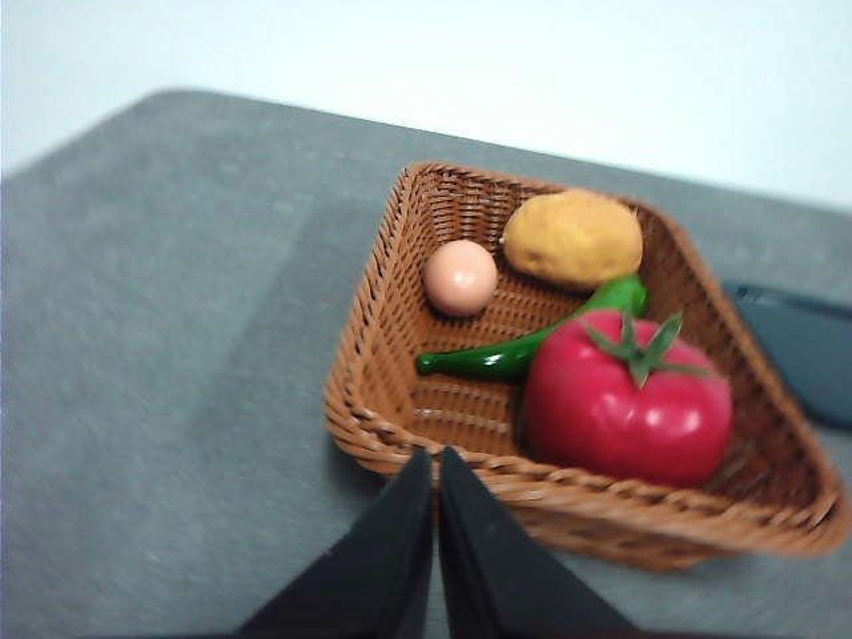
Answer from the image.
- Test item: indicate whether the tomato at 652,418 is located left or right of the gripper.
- Right
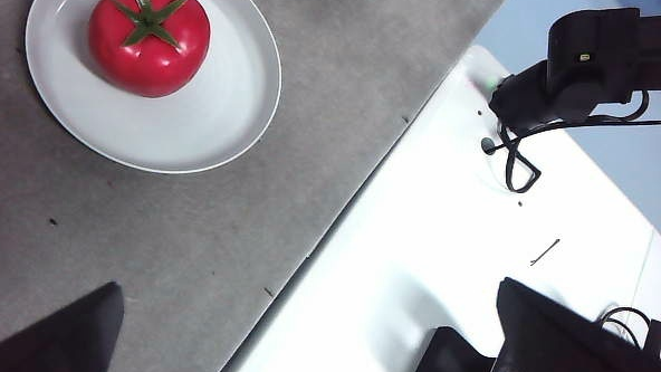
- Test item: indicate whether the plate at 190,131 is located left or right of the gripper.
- Left
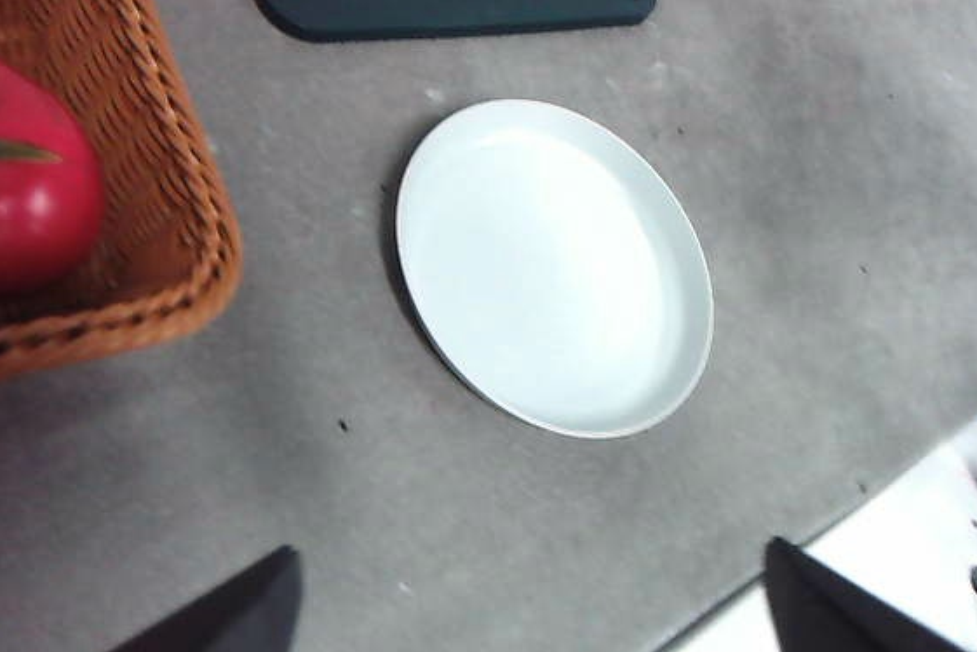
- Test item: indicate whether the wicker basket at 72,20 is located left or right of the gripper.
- Left
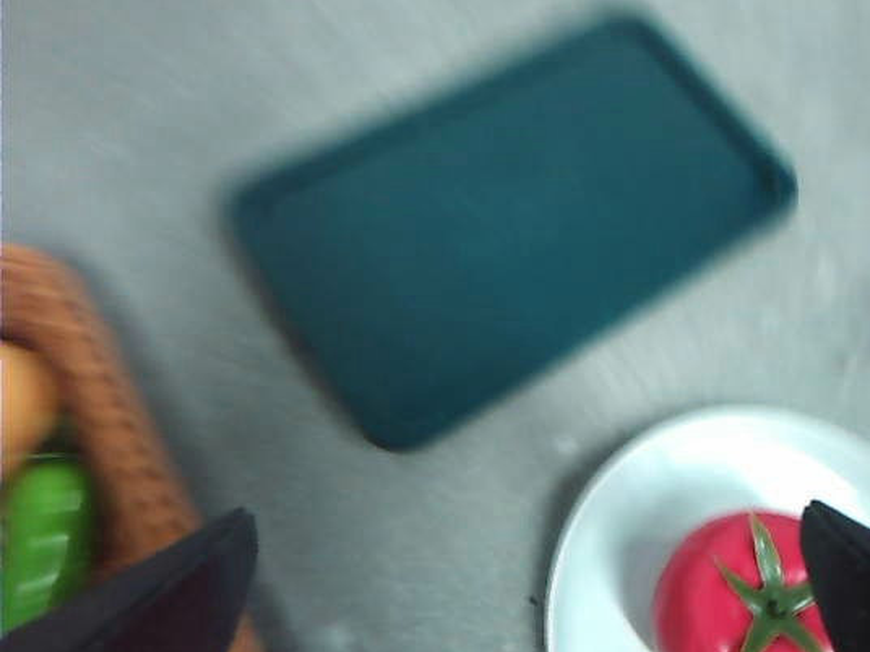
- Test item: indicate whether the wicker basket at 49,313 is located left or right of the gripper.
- Left
